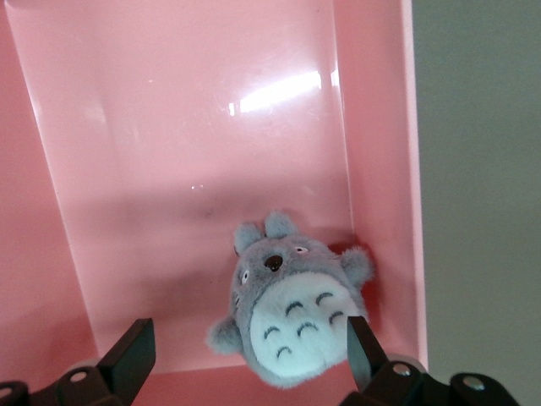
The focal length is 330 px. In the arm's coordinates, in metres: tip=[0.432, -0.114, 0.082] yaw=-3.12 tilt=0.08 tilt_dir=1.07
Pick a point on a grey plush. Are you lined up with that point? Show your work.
Grey plush: pixel (292, 318)
Spot straight below the gripper: (255, 298)
Gap right in the image ≈ 0.021 m
Gap up in the image ≈ -0.007 m
Image right, in the arm's axes = (cos(yaw), sin(yaw)) = (cos(-3.12), sin(-3.12)) = (-1.000, -0.022)
Image up, in the arm's axes = (-sin(yaw), cos(yaw)) = (0.022, -1.000)
Move = gap right × image right + gap up × image up = 0.021 × (-1.000, -0.022) + (-0.007) × (0.022, -1.000) = (-0.021, 0.007) m
Target = tip + move = (0.432, -0.114) + (-0.021, 0.007) = (0.411, -0.107) m
Length of the move = √((-0.021)² + 0.007²) = 0.022 m
Lined up (within 0.02 m)? 0.022 ≥ 0.02, so no
